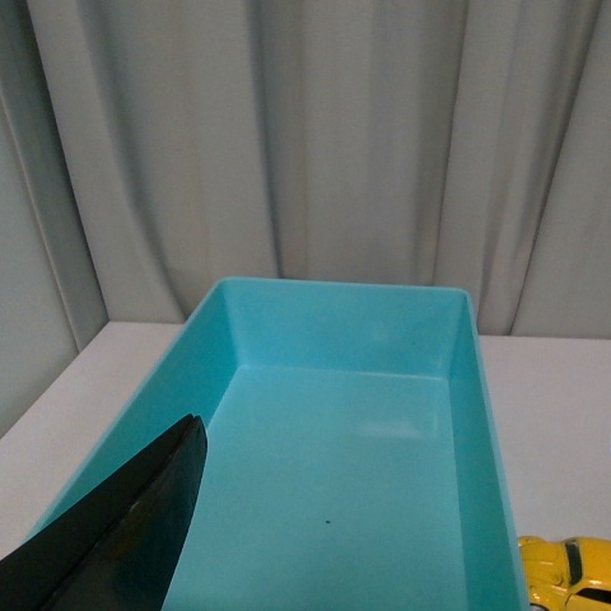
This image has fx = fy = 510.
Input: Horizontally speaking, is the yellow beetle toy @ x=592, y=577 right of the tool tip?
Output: Yes
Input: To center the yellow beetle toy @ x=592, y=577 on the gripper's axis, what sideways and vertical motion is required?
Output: Right by 5.2 in, then down by 8.4 in
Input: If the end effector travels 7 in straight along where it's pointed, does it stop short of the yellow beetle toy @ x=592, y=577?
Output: No
